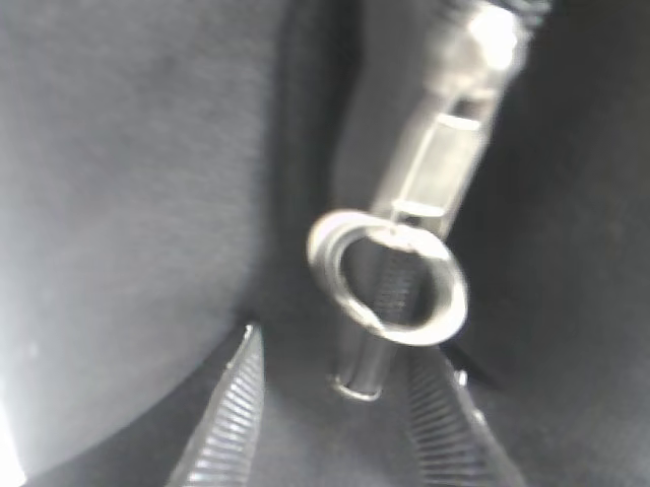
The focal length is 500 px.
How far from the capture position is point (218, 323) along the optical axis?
4.78 inches

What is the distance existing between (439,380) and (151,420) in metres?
0.051

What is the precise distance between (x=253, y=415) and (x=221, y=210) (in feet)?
0.151

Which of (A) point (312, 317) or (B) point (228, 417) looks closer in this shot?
(B) point (228, 417)

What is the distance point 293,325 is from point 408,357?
0.029 metres

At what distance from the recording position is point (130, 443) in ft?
0.233

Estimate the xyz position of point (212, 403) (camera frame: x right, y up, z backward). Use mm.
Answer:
(-19, -29, -83)

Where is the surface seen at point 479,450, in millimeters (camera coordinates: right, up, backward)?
(21, -31, -71)

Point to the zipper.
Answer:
[432, 183]

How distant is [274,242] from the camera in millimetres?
119

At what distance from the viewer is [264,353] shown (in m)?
0.124

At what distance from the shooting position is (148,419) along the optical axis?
0.078 metres

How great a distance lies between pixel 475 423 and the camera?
0.250ft

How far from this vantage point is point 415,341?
0.349ft

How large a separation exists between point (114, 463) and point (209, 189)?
0.206ft

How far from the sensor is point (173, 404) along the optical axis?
0.083 metres

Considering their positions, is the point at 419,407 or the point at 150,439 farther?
the point at 419,407
